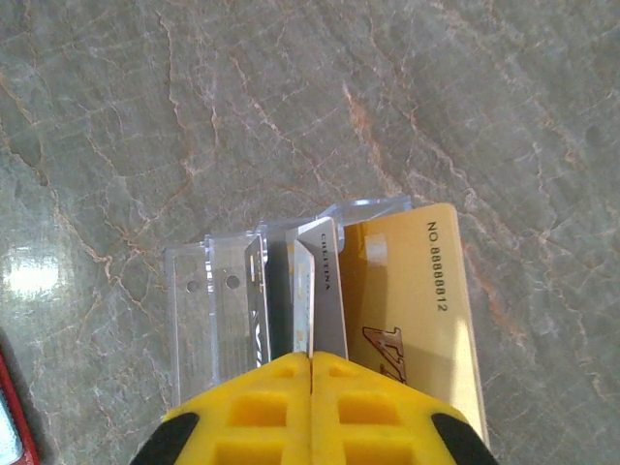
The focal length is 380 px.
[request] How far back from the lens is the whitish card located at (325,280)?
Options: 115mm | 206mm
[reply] 115mm
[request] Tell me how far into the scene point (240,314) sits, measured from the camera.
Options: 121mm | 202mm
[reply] 202mm
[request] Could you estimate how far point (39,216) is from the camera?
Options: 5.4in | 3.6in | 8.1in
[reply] 8.1in
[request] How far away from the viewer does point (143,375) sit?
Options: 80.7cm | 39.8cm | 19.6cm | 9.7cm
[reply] 19.6cm
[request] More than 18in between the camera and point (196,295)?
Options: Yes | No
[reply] No
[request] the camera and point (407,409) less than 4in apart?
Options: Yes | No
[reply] Yes
